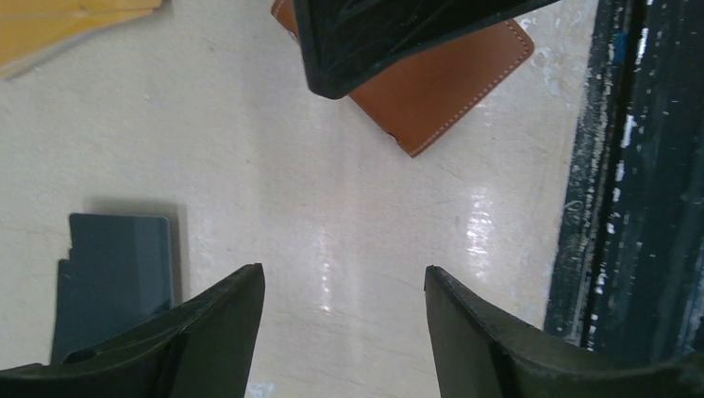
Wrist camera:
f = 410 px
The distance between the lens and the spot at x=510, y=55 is 18.2 cm.
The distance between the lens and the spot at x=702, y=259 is 23.6 cm.
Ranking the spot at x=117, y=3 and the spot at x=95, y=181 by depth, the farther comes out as the spot at x=95, y=181.
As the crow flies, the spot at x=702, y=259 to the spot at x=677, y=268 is 1.5 cm.
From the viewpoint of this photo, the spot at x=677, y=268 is 23.9 cm away.
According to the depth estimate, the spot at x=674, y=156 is 22.5 cm from the camera.
